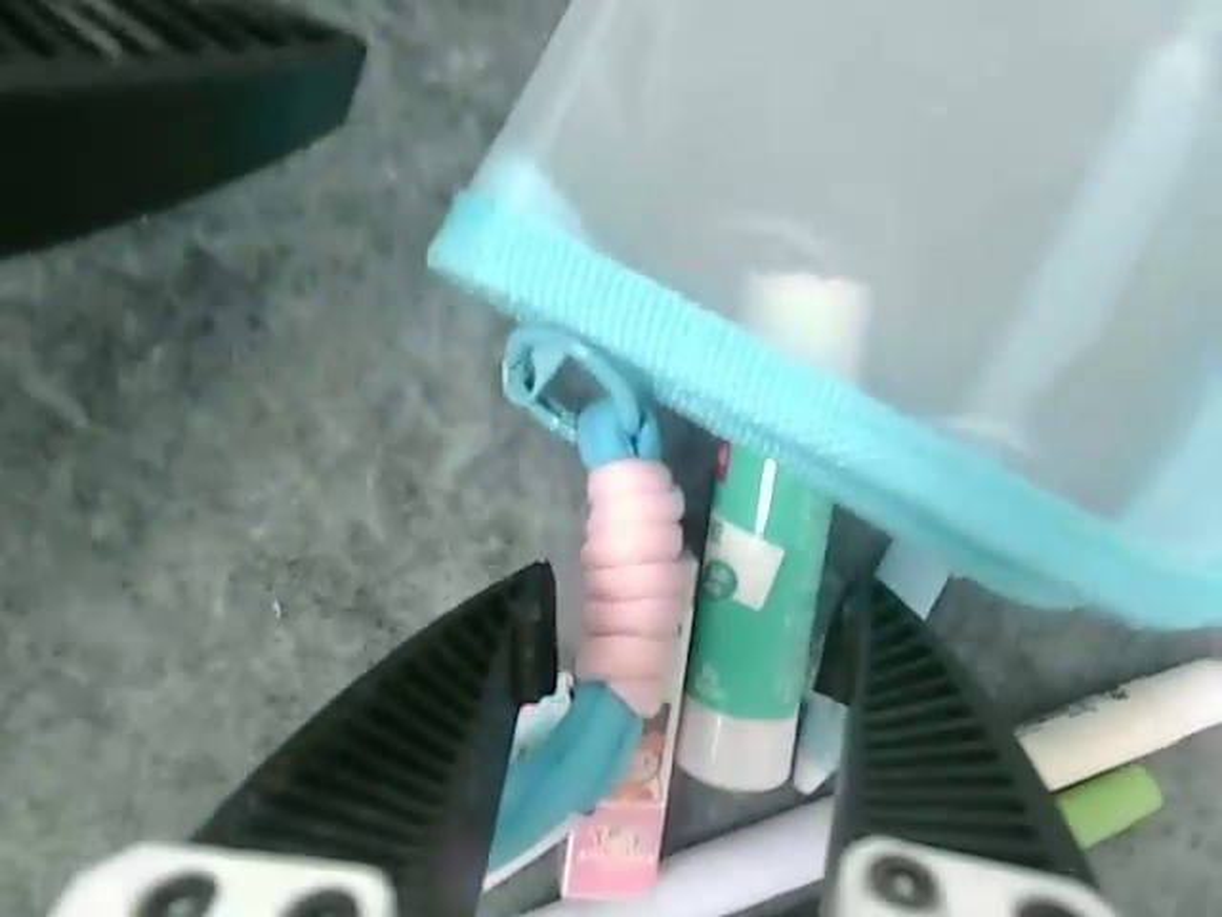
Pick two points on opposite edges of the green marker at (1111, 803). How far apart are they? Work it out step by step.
Actual size ≈ 1.1 cm
Edge pixels: (1098, 777), (1125, 830)
Apparent size = √((1125 − 1098)² + (830 − 777)²) = 59 px
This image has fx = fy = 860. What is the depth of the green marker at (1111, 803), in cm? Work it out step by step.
Depth = focal length × actual size ÷ apparent size = 860 × 1.1 ÷ 59 = 16.0 cm
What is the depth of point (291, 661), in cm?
14.9
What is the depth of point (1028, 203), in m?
0.147
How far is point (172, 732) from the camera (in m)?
0.149
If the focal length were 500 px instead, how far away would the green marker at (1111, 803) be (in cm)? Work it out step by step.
Depth = focal length × actual size ÷ apparent size = 500 × 1.1 ÷ 59 = 9.3 cm
